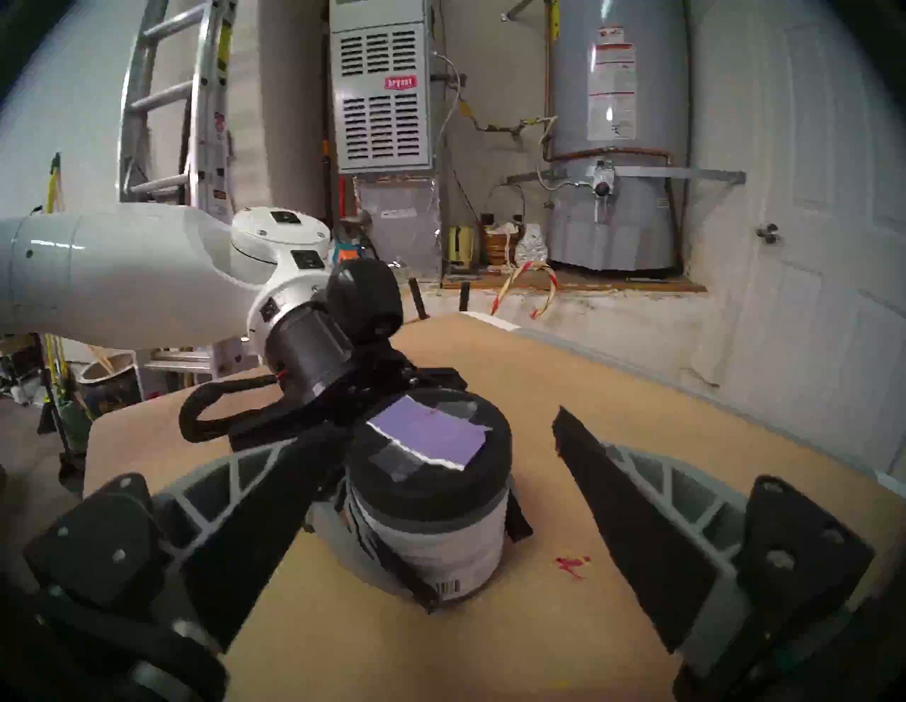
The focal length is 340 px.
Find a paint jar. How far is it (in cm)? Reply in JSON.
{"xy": [439, 515], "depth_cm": 11.9}
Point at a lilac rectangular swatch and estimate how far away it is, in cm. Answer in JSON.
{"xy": [441, 439], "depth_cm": 13.9}
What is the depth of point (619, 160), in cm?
125.5
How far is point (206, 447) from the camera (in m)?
0.249
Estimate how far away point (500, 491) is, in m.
0.131
